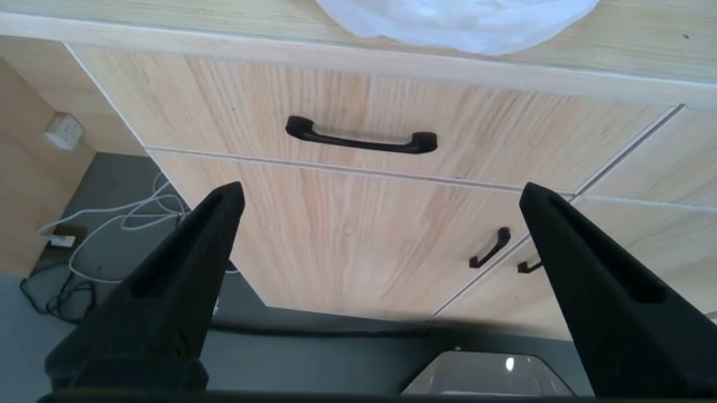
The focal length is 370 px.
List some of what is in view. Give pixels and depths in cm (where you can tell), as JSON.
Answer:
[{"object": "drawer fronts", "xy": [370, 224], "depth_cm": 44.8}, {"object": "shopping bag", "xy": [455, 17]}]

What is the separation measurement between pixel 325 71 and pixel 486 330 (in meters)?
0.836

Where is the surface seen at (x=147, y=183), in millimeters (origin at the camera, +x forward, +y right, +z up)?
(1053, -592, 58)

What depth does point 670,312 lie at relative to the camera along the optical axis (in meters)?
0.075

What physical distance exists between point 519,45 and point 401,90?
0.077m

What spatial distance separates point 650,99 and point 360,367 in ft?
2.671

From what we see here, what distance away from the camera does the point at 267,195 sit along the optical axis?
411mm

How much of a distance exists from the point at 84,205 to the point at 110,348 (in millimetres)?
1180

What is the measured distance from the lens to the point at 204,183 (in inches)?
15.79

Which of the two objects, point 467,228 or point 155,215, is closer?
point 467,228

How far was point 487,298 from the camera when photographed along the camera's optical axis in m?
0.673

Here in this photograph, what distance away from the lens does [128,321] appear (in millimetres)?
73

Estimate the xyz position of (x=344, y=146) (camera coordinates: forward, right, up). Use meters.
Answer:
(0.295, -0.010, 0.046)

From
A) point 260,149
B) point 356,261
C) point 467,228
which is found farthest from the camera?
point 356,261

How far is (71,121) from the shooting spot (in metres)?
0.975

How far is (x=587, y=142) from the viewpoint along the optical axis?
0.927 feet

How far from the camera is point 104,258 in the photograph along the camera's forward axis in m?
0.961

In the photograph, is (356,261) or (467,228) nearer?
(467,228)
